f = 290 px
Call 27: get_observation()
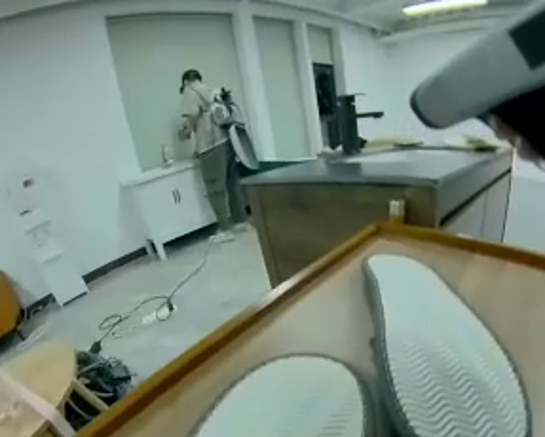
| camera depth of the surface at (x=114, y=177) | 2.82 m |
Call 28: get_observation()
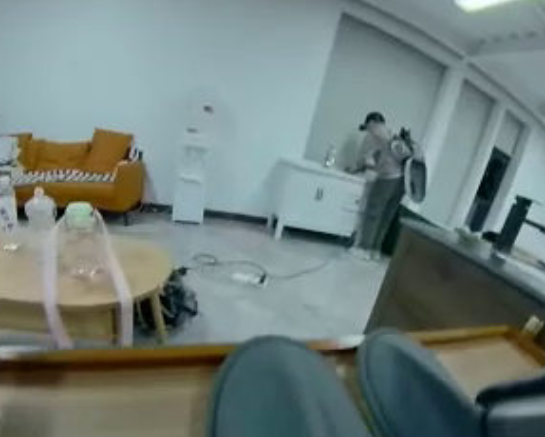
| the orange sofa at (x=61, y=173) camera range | 2.38 m |
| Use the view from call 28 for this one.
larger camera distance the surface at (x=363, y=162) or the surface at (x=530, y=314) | the surface at (x=363, y=162) |
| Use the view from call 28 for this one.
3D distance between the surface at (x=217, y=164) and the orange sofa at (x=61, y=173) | 1.45 m |
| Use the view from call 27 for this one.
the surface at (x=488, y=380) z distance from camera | 0.13 m |
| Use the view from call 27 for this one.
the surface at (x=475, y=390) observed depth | 0.12 m |
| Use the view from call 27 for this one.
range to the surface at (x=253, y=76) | 3.68 m |
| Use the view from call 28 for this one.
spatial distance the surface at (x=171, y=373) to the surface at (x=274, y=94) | 3.13 m |
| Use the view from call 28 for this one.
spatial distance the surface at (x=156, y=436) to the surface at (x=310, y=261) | 2.37 m |
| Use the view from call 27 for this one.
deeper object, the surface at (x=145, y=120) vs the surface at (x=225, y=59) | the surface at (x=225, y=59) |
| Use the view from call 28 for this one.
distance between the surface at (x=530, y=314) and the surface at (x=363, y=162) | 2.87 m |
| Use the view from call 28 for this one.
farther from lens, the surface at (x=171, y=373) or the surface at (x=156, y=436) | the surface at (x=171, y=373) |
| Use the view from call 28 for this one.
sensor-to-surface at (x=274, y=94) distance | 2.99 m |
